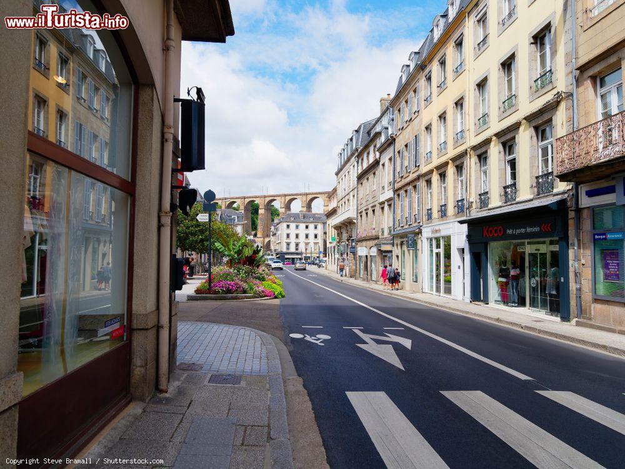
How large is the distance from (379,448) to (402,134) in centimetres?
2785

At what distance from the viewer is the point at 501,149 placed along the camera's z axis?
16781 millimetres

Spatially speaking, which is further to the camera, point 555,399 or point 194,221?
point 194,221

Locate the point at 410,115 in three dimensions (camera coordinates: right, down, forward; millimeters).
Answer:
(6279, -7604, 28078)

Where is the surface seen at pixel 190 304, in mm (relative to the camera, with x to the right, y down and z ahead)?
(-4337, 2496, 15523)

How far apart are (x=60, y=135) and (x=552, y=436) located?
199 inches

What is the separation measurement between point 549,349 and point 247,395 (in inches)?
258

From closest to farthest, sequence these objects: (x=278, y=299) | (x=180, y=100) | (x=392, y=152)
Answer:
1. (x=180, y=100)
2. (x=278, y=299)
3. (x=392, y=152)

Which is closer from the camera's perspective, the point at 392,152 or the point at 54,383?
the point at 54,383

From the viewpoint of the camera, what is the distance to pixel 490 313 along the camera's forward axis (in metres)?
14.5

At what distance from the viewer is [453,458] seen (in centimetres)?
368

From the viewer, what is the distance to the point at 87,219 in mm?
3891

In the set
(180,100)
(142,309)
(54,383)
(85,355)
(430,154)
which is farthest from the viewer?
(430,154)

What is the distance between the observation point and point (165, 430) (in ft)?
13.2

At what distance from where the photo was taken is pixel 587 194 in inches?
460

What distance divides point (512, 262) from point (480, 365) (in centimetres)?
1043

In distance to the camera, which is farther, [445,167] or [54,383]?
[445,167]

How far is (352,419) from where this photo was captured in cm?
463

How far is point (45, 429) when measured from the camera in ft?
9.95

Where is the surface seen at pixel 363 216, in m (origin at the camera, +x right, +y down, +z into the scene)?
(4.99, -1.81, 42.84)

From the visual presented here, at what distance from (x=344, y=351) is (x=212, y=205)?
9691 millimetres

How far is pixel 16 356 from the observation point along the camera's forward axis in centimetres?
248

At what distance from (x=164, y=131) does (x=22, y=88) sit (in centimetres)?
281
